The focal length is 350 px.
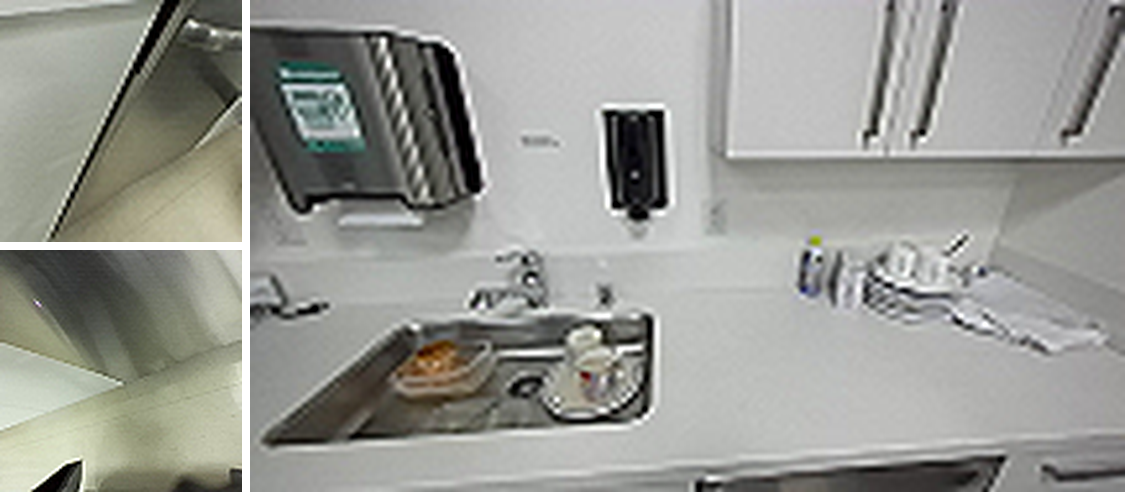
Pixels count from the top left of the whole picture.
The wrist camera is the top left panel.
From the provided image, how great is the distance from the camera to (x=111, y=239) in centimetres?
108.6

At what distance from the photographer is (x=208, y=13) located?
466 mm

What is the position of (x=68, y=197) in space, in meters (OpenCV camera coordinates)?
(-0.111, 0.165, 0.790)

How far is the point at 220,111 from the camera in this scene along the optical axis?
1106 millimetres

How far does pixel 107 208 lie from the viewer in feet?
3.770

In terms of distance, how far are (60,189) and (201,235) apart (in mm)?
666

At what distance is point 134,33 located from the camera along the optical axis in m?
0.433

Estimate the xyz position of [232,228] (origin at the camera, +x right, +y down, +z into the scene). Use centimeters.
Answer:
(40.8, 39.6, 125.8)

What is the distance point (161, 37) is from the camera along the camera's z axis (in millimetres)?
466

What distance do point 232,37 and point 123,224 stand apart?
0.797 meters

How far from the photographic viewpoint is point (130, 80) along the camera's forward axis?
0.536 meters

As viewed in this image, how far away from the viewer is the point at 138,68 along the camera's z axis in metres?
0.519

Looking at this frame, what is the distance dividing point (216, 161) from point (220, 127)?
184 mm
